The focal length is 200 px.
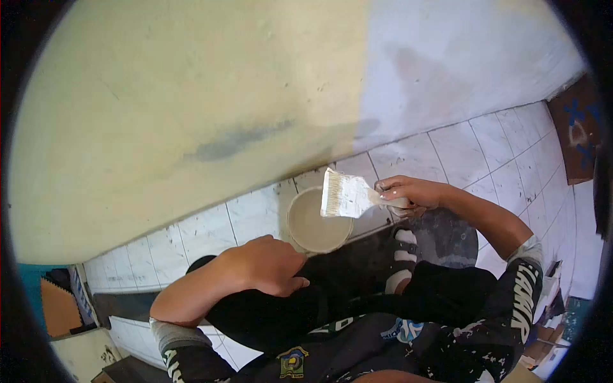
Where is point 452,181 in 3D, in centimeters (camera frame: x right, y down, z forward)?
(60.3, -3.9, 67.6)

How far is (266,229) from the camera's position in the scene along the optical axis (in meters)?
0.729

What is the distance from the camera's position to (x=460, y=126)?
714 millimetres

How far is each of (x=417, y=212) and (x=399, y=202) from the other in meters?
0.397

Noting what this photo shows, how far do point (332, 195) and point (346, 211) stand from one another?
0.038 meters

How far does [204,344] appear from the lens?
0.199 metres

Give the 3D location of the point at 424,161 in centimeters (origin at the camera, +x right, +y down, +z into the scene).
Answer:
(46.9, -12.1, 70.7)

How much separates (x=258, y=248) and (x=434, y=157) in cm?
78.1

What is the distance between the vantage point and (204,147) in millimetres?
328

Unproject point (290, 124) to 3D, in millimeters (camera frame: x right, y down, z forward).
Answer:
(-40, -129, 369)

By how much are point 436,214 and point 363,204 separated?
480 millimetres

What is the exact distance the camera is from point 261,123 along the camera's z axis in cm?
32.8

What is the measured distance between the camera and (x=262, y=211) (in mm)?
738

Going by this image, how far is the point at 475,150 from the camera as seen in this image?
0.691m

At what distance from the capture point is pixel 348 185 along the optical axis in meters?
0.345

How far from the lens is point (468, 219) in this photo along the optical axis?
0.265 m
